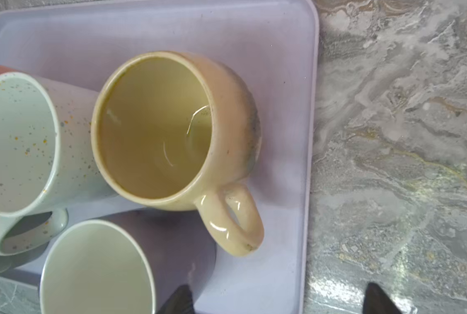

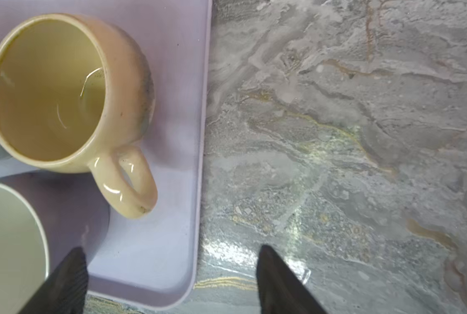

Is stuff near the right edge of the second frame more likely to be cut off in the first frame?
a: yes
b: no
a
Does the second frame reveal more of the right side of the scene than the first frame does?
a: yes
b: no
a
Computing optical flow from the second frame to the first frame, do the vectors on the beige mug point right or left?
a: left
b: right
b
